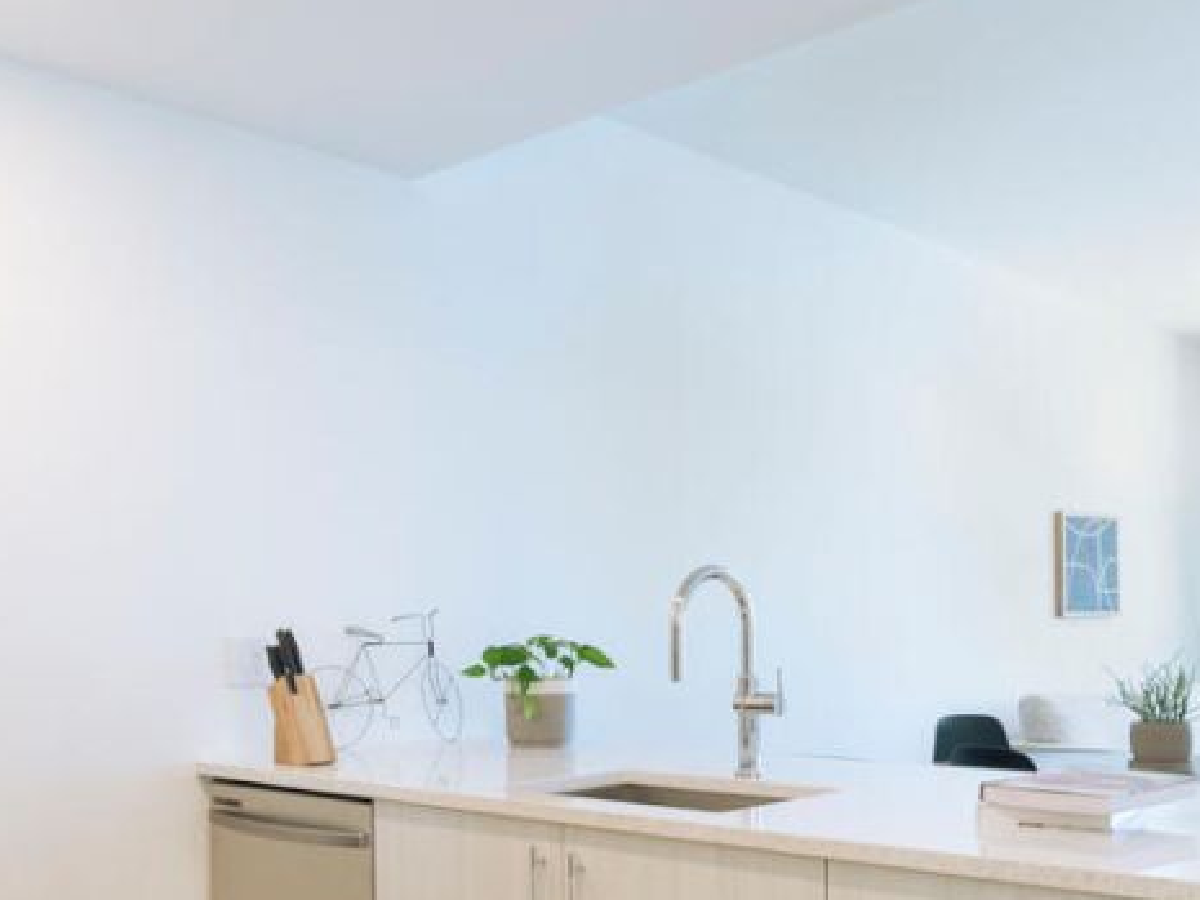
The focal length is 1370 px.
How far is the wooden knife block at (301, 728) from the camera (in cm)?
304.5
